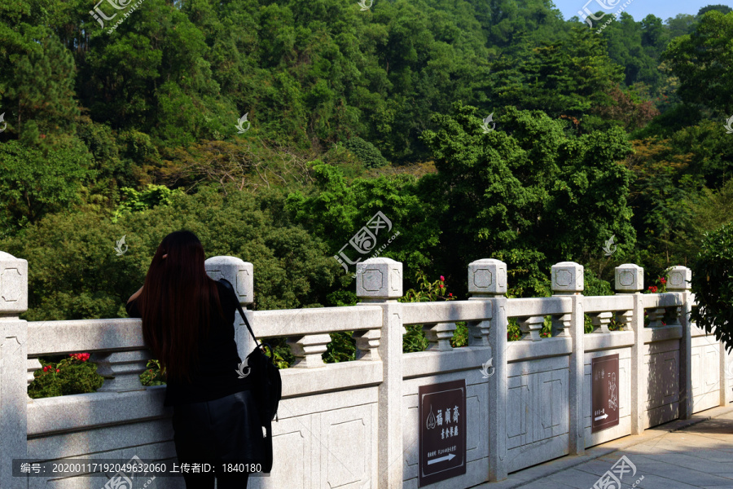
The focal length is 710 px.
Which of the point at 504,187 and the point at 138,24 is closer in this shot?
the point at 504,187

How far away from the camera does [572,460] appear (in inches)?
263

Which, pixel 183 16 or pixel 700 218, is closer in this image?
pixel 700 218

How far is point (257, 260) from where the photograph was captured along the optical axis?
2003cm

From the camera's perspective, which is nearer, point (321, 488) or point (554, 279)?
point (321, 488)

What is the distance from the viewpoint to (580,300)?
23.2 feet

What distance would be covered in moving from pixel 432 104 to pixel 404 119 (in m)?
3.42

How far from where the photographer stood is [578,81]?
42.0 metres

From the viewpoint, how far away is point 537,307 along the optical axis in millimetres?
6566

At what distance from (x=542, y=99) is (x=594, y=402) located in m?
33.8

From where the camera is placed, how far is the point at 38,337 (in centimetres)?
306

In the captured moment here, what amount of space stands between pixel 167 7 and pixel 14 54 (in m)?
11.7

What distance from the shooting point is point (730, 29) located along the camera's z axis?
116ft

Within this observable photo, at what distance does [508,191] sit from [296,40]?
116 ft

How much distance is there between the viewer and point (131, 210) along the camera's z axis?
31469 millimetres

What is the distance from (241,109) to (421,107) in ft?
47.3

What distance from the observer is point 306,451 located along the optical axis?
441 centimetres

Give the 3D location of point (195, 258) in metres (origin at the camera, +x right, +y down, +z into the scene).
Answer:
(-0.77, 0.06, 3.22)

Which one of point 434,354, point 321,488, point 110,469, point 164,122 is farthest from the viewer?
point 164,122

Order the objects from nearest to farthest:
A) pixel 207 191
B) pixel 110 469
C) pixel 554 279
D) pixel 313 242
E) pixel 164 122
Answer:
pixel 110 469
pixel 554 279
pixel 313 242
pixel 207 191
pixel 164 122

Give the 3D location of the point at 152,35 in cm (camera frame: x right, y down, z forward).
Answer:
(-1201, -1173, 4009)

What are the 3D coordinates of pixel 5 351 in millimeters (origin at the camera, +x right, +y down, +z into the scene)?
(-1487, 441, 2939)

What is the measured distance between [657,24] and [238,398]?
82.6 m
